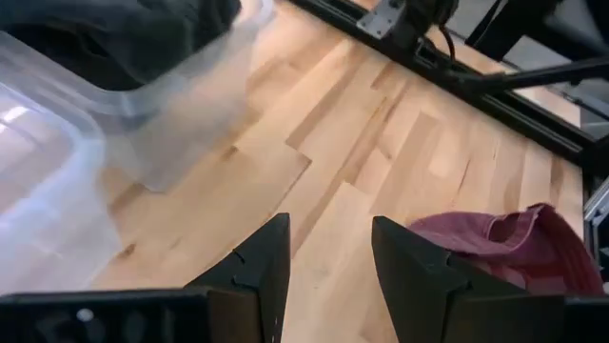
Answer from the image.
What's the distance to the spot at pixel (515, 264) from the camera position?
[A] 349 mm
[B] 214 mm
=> [A]
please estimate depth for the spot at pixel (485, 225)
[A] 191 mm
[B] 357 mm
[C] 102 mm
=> [B]
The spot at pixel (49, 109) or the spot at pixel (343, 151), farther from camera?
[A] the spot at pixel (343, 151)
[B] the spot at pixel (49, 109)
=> [A]
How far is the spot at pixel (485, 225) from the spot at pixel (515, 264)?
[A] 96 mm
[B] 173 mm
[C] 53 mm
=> [C]
